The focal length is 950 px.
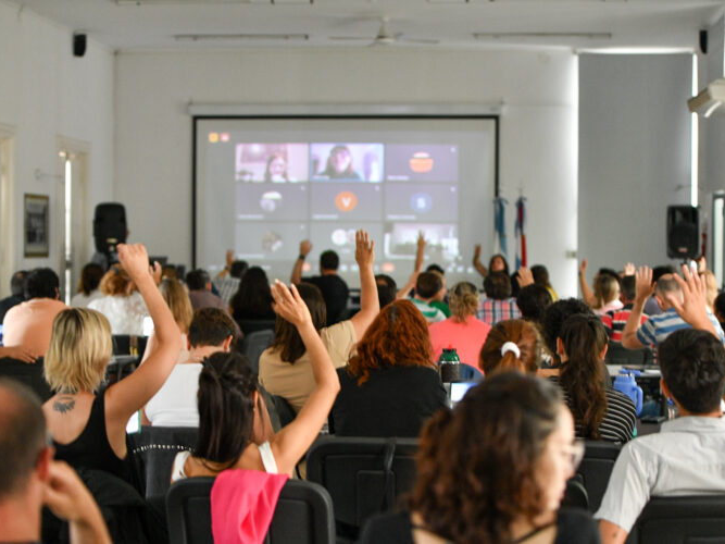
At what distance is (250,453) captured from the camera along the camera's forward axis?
95.6 inches

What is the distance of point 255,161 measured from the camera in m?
14.1

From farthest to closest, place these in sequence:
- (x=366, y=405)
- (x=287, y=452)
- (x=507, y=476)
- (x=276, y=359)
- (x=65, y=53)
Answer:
(x=65, y=53) → (x=276, y=359) → (x=366, y=405) → (x=287, y=452) → (x=507, y=476)

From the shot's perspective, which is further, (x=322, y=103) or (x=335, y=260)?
(x=322, y=103)

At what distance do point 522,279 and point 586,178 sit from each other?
7.54 metres

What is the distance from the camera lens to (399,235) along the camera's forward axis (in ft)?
46.1

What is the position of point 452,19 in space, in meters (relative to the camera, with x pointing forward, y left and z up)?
(12.02, -1.14, 3.18)

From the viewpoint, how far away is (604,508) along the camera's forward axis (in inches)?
90.8

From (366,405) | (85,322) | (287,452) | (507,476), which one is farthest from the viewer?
(366,405)

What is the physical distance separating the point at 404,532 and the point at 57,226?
11.3 metres

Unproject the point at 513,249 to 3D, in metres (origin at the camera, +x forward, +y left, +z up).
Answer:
(14.08, -2.23, 0.33)

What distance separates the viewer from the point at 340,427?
3.74 m

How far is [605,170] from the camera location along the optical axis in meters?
13.9

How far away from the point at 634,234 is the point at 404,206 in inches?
132

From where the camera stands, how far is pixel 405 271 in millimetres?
14001

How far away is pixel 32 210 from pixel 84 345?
8904 millimetres

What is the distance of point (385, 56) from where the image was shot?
1405 cm

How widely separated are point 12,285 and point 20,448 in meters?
7.03

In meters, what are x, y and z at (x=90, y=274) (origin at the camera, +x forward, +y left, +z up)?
(9.09, 2.59, -0.03)

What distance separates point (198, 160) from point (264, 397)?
1057 centimetres

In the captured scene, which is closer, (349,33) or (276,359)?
(276,359)

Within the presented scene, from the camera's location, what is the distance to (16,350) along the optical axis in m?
5.47

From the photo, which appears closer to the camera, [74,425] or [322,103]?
[74,425]
